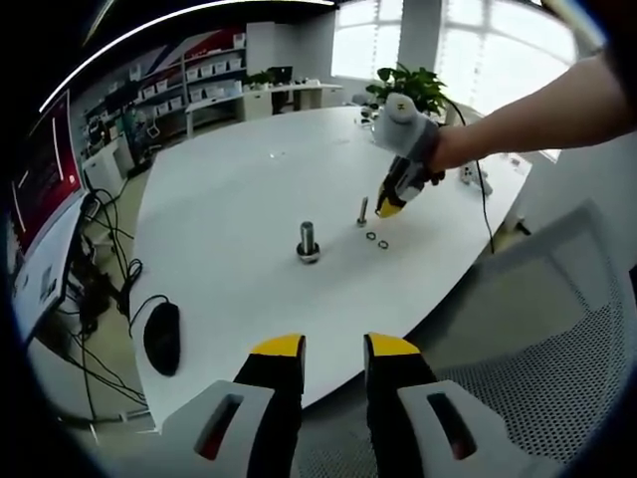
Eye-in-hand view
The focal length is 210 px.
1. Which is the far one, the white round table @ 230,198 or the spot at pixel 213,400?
The white round table @ 230,198
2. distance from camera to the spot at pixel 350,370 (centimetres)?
Roughly 22.2 centimetres
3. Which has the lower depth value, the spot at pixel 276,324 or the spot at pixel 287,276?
The spot at pixel 276,324
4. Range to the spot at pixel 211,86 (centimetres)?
Roughly 332.8 centimetres
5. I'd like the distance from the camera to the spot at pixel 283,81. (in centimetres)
Roughly 286.1 centimetres
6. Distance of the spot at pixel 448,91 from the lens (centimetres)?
Roughly 188.7 centimetres
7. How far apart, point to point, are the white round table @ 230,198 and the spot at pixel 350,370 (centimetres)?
Roughly 42.8 centimetres
